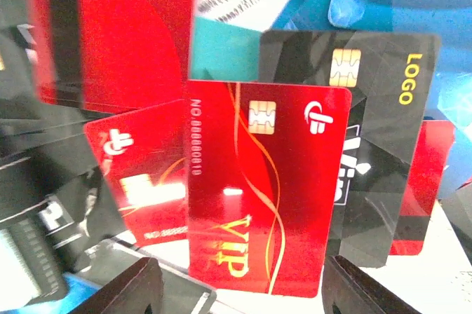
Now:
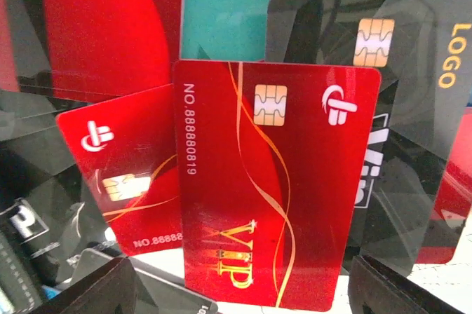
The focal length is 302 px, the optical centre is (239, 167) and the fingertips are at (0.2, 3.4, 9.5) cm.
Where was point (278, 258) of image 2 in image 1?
[270, 249]
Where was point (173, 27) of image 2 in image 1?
[184, 54]
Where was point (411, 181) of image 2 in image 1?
[381, 181]
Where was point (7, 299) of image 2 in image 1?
[36, 283]
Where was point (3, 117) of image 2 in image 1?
[41, 125]
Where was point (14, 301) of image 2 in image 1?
[41, 285]
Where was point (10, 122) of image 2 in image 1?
[46, 129]
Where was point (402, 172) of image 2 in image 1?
[373, 174]
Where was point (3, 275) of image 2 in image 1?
[31, 262]
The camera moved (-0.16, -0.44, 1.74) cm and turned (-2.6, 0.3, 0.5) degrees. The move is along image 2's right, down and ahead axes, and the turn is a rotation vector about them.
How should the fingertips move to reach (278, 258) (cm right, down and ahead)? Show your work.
Match in image 1: (270, 249)
Lens distortion: small
With the camera's turn undone = (270, 249) rotated by (2.6, -0.3, -0.5) degrees = (269, 234)
Disparity in y = 234 - 258 = -24 px
Pixels from centre = 234 - 167 = 67 px
Depth = (focal length * move down - pixels from centre * move ahead) / disparity = (302 * (-0.44) - 67 * 1.74) / (-24) = (-132.88 - 116.58) / (-24) = -249.46 / (-24) = 10.4 cm
Right of the camera = (x - centre x) * depth / focal length = (278 - 239) * 10.4 / 302 = 1.3 cm
Down from the camera = (y - centre y) * depth / focal length = (258 - 167) * 10.4 / 302 = 3.1 cm
Offset = (right, down, depth) - fingertips = (1.3, 3.1, 10.4) - (0.2, 3.4, 9.5) = (1.1, -0.3, 0.9) cm
If I closed now, would that point be between the fingertips? maybe
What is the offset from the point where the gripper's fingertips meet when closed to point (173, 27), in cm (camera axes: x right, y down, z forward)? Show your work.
Match in image 1: (184, 54)
Lens distortion: small
With the camera's turn undone = (184, 54) rotated by (2.6, -0.3, -0.5) degrees = (180, 38)
Disparity in y = 38 - 27 = 11 px
Pixels from centre = 38 - 167 = -129 px
Depth = (focal length * move down - pixels from centre * move ahead) / disparity = (302 * (-0.44) - (-129) * 1.74) / 11 = (-132.88 - (-224.46)) / 11 = 91.58 / 11 = 8.3 cm
Right of the camera = (x - centre x) * depth / focal length = (173 - 239) * 8.3 / 302 = -1.8 cm
Down from the camera = (y - centre y) * depth / focal length = (27 - 167) * 8.3 / 302 = -3.8 cm
Offset = (right, down, depth) - fingertips = (-1.8, -3.8, 8.3) - (0.2, 3.4, 9.5) = (-2.0, -7.2, -1.2) cm
If I closed now, would that point be between the fingertips? no
